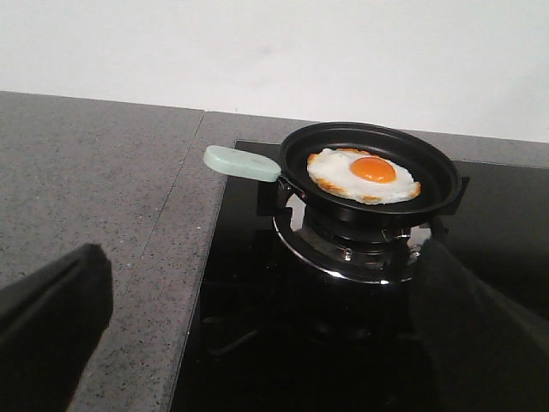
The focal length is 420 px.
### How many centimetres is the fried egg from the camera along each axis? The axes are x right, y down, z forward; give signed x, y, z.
(8.1, -1.0, 39.5)

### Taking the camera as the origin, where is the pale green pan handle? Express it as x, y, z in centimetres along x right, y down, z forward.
(-3.2, -1.8, 31.5)

